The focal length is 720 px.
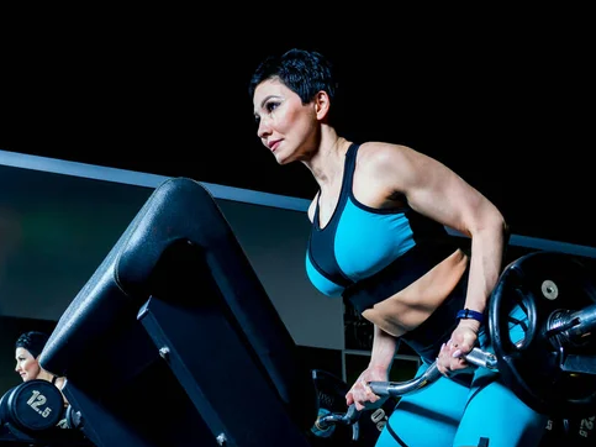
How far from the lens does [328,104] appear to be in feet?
6.36

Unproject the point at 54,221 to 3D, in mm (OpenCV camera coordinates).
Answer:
(-1732, -13, 5068)

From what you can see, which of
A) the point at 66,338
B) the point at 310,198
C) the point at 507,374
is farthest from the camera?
the point at 310,198

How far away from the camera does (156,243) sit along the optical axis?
2.95 feet

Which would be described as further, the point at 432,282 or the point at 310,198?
the point at 310,198

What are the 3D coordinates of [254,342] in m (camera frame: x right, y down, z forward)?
(-0.06, 0.16, 0.95)

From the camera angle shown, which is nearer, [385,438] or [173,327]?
[173,327]

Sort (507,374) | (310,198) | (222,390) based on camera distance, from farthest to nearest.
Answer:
(310,198) → (507,374) → (222,390)

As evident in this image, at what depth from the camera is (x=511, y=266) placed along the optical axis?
1485 millimetres

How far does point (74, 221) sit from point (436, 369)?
4077 millimetres

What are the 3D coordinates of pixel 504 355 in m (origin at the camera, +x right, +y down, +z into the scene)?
(0.40, 0.25, 1.39)

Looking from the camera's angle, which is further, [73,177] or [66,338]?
[73,177]

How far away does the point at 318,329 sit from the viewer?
5.63 metres

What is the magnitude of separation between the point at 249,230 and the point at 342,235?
12.2 ft

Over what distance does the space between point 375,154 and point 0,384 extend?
174 inches

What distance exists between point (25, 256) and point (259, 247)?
168 centimetres

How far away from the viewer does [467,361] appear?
1.45 m

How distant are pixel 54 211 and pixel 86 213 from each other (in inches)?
8.7

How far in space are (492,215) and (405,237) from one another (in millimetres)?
208

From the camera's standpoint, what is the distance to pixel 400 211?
5.62ft

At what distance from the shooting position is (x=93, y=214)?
5134 millimetres

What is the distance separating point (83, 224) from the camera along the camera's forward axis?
5.10m

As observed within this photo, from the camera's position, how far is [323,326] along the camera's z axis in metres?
5.66
